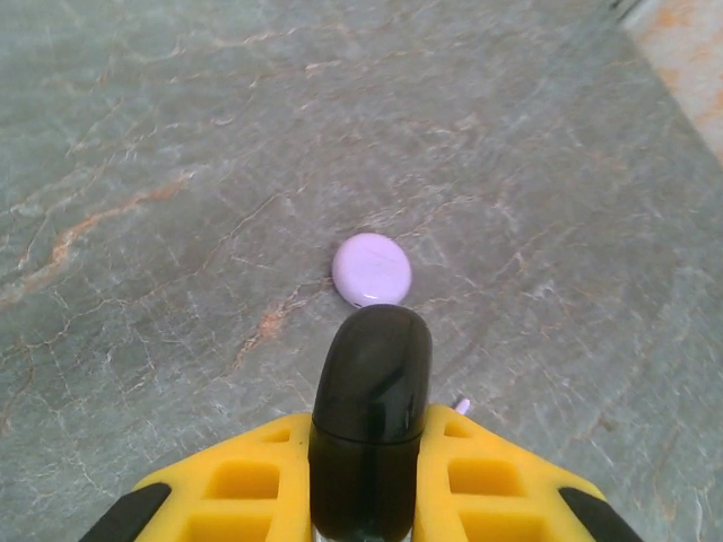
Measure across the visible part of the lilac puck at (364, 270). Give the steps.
True size ≈ 4.9 cm
Edges: (332, 270), (411, 270)
Apparent size = 411 - 332 = 79 px
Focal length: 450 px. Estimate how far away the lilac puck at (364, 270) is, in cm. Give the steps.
Depth = focal length · true size / apparent size = 450 · 4.9 / 79 = 27.9 cm
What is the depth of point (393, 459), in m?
0.071
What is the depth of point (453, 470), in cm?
6.9
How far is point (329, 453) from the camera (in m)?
0.071
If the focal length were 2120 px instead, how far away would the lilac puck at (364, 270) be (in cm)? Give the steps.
Depth = focal length · true size / apparent size = 2120 · 4.9 / 79 = 131.5 cm
